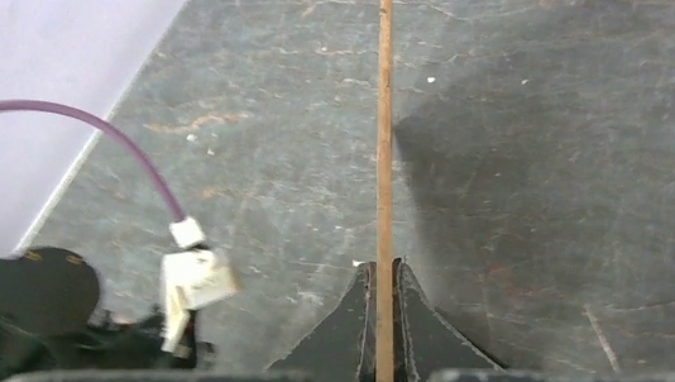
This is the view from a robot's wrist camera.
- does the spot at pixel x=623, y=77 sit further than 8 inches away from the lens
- yes
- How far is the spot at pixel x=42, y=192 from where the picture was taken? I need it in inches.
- 33.5 inches
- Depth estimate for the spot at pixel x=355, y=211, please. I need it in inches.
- 21.3 inches
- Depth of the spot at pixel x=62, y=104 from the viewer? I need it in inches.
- 33.6 inches
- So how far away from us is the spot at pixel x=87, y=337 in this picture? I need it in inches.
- 14.8 inches
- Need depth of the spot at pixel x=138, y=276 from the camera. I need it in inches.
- 26.1 inches
